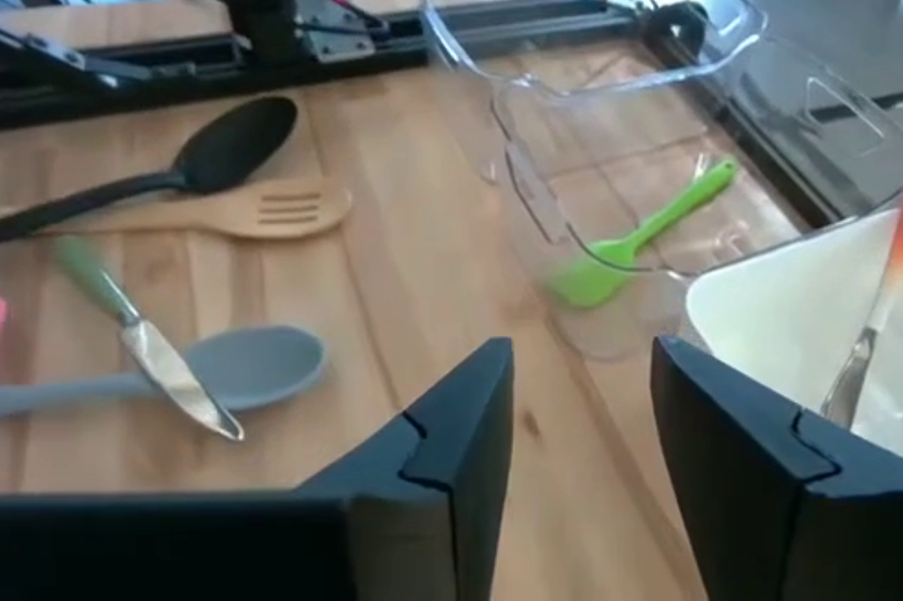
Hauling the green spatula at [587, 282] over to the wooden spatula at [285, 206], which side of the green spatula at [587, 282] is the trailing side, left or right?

right

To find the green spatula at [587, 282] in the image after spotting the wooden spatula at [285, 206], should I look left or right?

right

